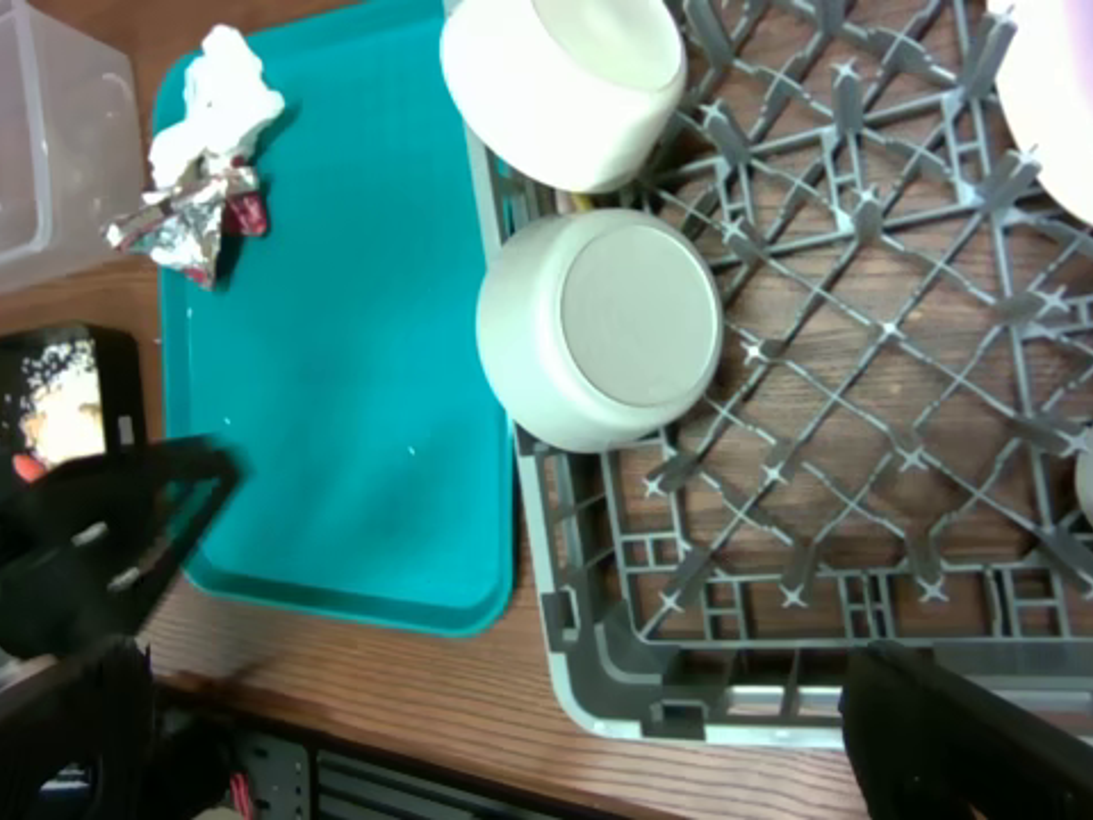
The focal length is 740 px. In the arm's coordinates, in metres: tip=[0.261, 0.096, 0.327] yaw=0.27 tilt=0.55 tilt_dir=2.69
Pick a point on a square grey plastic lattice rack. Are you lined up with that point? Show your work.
Square grey plastic lattice rack: pixel (845, 513)
Where the gripper would land: (761, 432)
Gap right in the image: about 0.042 m
Gap up in the image: about -0.039 m
Image right, in the arm's axes = (cos(yaw), sin(yaw)) = (cos(0.27), sin(0.27)) = (0.964, 0.267)
Image up, in the arm's axes = (-sin(yaw), cos(yaw)) = (-0.267, 0.964)
Move = gap right * image right + gap up * image up = 0.042 * (0.964, 0.267) + (-0.039) * (-0.267, 0.964) = (0.051, -0.026) m
Goal = tip + move = (0.261, 0.096) + (0.051, -0.026) = (0.312, 0.070) m
Length of the move = sqrt(0.051^2 + (-0.026)^2) = 0.057 m
Lined up (within 0.02 m)? 0.057 >= 0.02, so no
